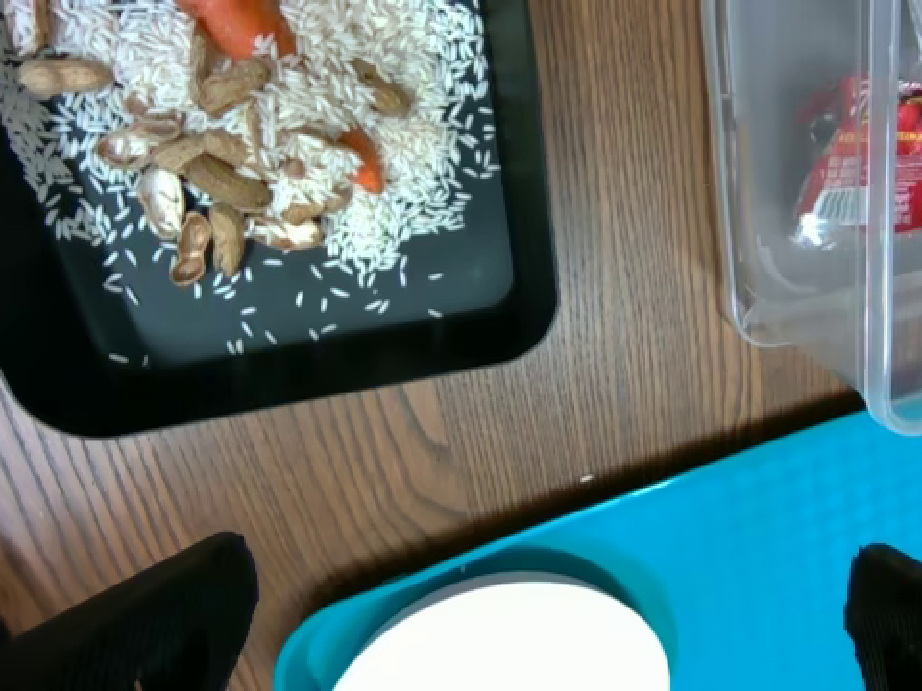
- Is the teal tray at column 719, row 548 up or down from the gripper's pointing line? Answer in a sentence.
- You'd move down.
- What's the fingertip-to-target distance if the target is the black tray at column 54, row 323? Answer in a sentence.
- It's 0.226 m.
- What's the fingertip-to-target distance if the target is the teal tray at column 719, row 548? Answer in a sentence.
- It's 0.280 m.
